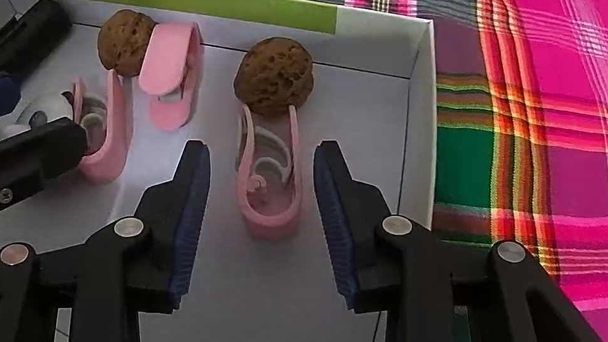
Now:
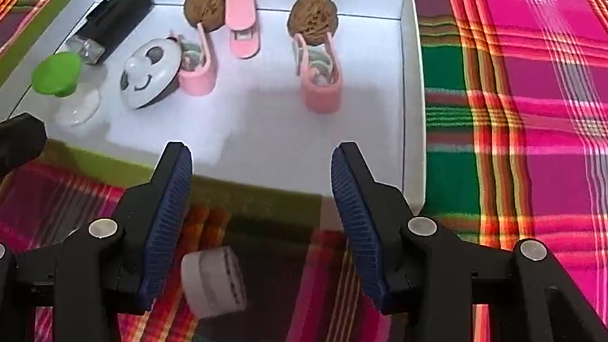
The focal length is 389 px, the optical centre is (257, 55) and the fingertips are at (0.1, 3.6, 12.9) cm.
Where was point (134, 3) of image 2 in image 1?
[49, 23]
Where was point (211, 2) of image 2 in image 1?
[132, 38]
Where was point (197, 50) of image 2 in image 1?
[101, 114]
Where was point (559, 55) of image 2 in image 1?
out of view
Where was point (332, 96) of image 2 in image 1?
[279, 222]
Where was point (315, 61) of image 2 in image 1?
[263, 159]
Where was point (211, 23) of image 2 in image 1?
[130, 68]
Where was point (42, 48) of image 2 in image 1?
out of view
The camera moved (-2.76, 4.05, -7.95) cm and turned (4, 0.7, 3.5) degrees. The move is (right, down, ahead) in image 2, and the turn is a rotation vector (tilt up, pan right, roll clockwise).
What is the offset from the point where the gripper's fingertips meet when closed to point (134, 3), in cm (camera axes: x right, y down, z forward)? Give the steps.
Match in image 1: (49, 23)
Lens distortion: too large to triangulate
Depth ~ 26.0 cm
Right of the camera ~ -8.6 cm
Down from the camera ~ -3.6 cm
From the fingertips = (right, down, depth) - fingertips = (-8.6, -3.6, 26.0) - (0.1, 3.6, 12.9) = (-8.7, -7.2, 13.1) cm
Between the fingers? no
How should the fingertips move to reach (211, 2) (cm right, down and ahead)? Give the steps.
Match in image 1: (132, 38)
Lens distortion: small
Without the rotation = (132, 38) rotated by (-4, -0.7, -3.5) degrees = (127, 73)
Shift in x = 127 - 211 = -84 px
Pixels from centre = 127 - 257 = -130 px
Depth = (focal length * move right - pixels from centre * move ahead) / shift = (389 * (-2.76) - (-130) * (-7.95)) / (-84) = (-1073.64 - 1033.5) / (-84) = -2107.14 / (-84) = 25.1 cm
Right of the camera = (x - centre x) * depth / focal length = (211 - 257) * 25.1 / 389 = -3.0 cm
Down from the camera = (y - centre y) * depth / focal length = (2 - 55) * 25.1 / 389 = -3.4 cm
From the fingertips = (right, down, depth) - fingertips = (-3.0, -3.4, 25.1) - (0.1, 3.6, 12.9) = (-3.1, -7.0, 12.2) cm
Between the fingers? no
